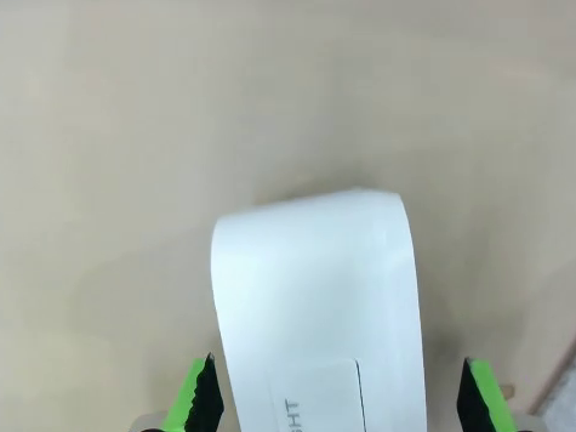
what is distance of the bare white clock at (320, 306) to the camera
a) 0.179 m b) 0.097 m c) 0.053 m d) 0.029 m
b) 0.097 m
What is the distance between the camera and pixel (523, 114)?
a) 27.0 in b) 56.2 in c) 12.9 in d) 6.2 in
d) 6.2 in
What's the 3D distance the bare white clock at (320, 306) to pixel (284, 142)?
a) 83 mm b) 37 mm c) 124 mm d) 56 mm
a) 83 mm
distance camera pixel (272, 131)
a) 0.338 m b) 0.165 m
b) 0.165 m
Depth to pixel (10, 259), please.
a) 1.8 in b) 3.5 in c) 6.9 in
c) 6.9 in
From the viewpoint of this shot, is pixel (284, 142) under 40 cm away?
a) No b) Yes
b) Yes
